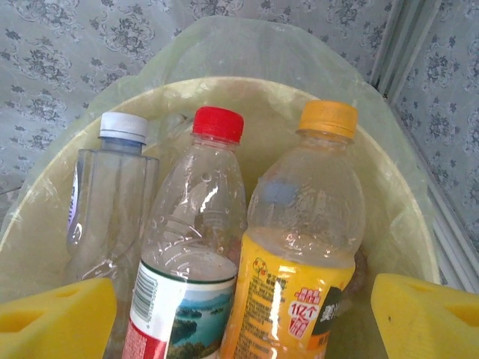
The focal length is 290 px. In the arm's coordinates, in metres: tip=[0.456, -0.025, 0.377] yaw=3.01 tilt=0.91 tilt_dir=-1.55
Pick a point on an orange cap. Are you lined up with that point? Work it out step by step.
Orange cap: at (334, 117)
Spot straight below the gripper: (264, 300)
Error right in the image ≈ 0.044 m
Error up in the image ≈ 0.088 m
Image right, in the arm's axes = (cos(yaw), sin(yaw)) = (cos(3.01), sin(3.01)) = (-0.991, 0.131)
Image up, in the arm's axes = (-sin(yaw), cos(yaw)) = (-0.131, -0.991)
Move = error right · image right + error up · image up = 0.044 · (-0.991, 0.131) + 0.088 · (-0.131, -0.991) = (-0.055, -0.081) m
Target = tip + move = (0.456, -0.025) + (-0.055, -0.081) = (0.401, -0.106) m
Distance to move = √((-0.055)² + (-0.081)²) = 0.098 m
Lined up (within 0.02 m)? 0.098 ≥ 0.02, so no
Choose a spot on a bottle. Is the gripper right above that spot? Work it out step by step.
Bottle: at (303, 235)
Spot straight below the gripper: (264, 300)
Error right in the image ≈ 0.021 m
Error up in the image ≈ 0.029 m
Image right, in the arm's axes = (cos(yaw), sin(yaw)) = (cos(3.01), sin(3.01)) = (-0.991, 0.131)
Image up, in the arm's axes = (-sin(yaw), cos(yaw)) = (-0.131, -0.991)
Move = error right · image right + error up · image up = 0.021 · (-0.991, 0.131) + 0.029 · (-0.131, -0.991) = (-0.025, -0.026) m
Target = tip + move = (0.456, -0.025) + (-0.025, -0.026) = (0.431, -0.051) m
Distance to move = √((-0.025)² + (-0.026)²) = 0.036 m
Lined up (within 0.02 m)? 0.036 ≥ 0.02, so no
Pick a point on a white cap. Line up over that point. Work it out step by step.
White cap: at (118, 125)
Spot straight below the gripper: (264, 300)
Error right in the image ≈ -0.098 m
Error up in the image ≈ 0.118 m
Image right, in the arm's axes = (cos(yaw), sin(yaw)) = (cos(3.01), sin(3.01)) = (-0.991, 0.131)
Image up, in the arm's axes = (-sin(yaw), cos(yaw)) = (-0.131, -0.991)
Move = error right · image right + error up · image up = -0.098 · (-0.991, 0.131) + 0.118 · (-0.131, -0.991) = (0.082, -0.130) m
Target = tip + move = (0.456, -0.025) + (0.082, -0.130) = (0.538, -0.155) m
Distance to move = √(0.082² + (-0.130)²) = 0.154 m
Lined up to begin with (within 0.02 m)? 0.154 ≥ 0.02, so no
